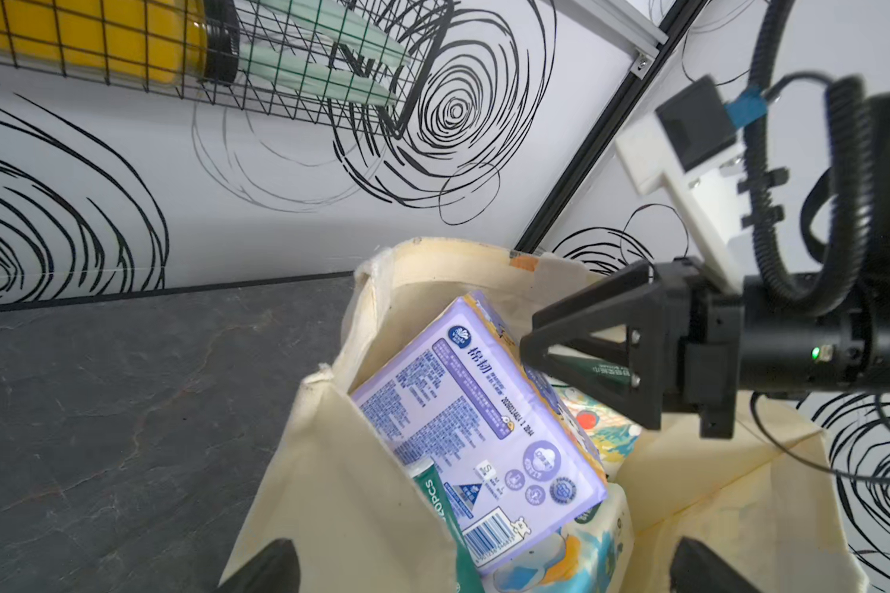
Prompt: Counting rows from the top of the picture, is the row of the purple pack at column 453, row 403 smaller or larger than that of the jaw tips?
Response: smaller

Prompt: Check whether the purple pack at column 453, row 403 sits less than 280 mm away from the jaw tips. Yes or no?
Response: yes

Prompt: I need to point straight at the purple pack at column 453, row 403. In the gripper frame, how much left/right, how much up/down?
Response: left: 20 mm and down: 55 mm

